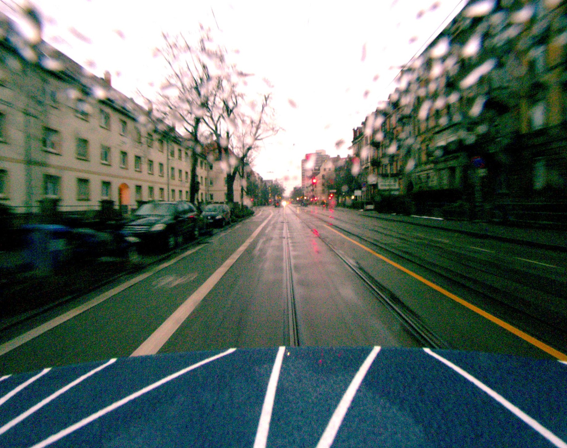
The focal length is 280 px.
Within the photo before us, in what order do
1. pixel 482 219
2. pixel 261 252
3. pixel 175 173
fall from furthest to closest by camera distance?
pixel 175 173 → pixel 482 219 → pixel 261 252

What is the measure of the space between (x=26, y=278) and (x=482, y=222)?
21040mm

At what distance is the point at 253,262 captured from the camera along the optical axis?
8.06m

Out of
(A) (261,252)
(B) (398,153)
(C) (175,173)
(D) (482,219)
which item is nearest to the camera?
(A) (261,252)

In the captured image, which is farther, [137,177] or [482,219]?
[137,177]

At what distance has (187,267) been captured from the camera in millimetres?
7816

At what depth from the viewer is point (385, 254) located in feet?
27.5

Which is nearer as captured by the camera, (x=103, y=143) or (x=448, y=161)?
(x=103, y=143)

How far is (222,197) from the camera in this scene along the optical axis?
182 ft

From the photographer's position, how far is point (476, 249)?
8.99 m

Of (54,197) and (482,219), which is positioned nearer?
(482,219)

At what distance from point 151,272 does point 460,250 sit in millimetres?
9160

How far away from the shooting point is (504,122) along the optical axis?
21594 millimetres

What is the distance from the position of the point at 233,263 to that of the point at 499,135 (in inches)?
900

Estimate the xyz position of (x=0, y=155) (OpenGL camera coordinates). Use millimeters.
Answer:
(-14840, 3586, -14502)

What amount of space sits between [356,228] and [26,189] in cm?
1899

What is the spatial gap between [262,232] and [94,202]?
1541 centimetres

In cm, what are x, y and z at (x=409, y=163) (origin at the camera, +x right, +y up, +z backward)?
(1711, 828, -3779)

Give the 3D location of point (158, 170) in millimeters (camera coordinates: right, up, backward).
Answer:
(-14708, 6363, -32720)

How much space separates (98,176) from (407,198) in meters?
26.1

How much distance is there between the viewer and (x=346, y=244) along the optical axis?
33.7 feet

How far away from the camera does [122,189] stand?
26570 mm

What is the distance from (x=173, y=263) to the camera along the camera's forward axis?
8506mm
